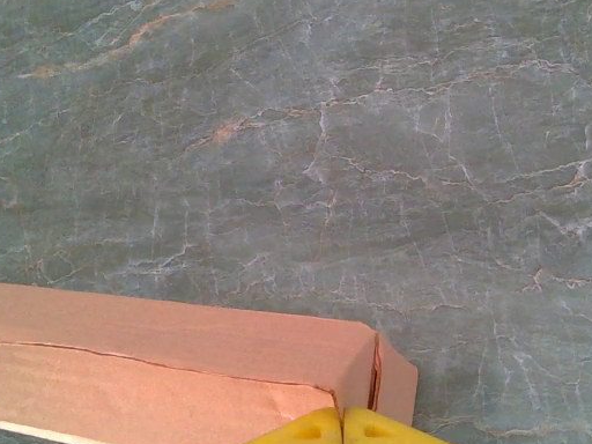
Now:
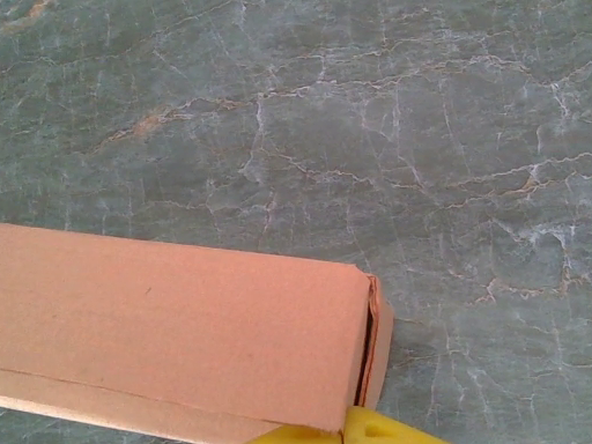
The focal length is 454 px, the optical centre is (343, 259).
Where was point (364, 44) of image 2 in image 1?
[418, 54]
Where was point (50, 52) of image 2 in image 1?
[144, 74]
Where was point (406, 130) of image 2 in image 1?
[457, 131]
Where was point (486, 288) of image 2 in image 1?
[532, 278]
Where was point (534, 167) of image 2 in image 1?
[582, 163]
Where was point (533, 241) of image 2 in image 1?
[580, 233]
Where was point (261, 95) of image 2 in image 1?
[324, 104]
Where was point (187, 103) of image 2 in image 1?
[259, 113]
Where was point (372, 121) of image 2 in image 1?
[425, 125]
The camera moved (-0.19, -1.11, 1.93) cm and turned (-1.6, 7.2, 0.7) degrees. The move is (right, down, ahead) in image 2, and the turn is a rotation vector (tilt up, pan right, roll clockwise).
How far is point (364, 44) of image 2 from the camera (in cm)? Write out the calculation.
Same point in image 1: (418, 54)
Lens distortion: small
Without the rotation = (418, 54) rotated by (1.6, -7.2, -0.7) degrees = (358, 41)
Shift in x = 358 − 364 = -6 px, too small to triangulate
Depth by eye ≈ 23.3 cm
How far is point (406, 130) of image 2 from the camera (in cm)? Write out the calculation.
Same point in image 1: (457, 131)
Lens distortion: small
Without the rotation = (457, 131) rotated by (1.6, -7.2, -0.7) degrees = (397, 119)
Shift in y = 119 − 130 = -11 px
Pixels from centre = 119 − 259 = -140 px
Depth = (focal length × move down − pixels from centre × move ahead) / shift = (454 × (-1.11) − (-140) × 1.93) / (-11) = (-503.94 − (-270.2)) / (-11) = -233.74 / (-11) = 21.2 cm
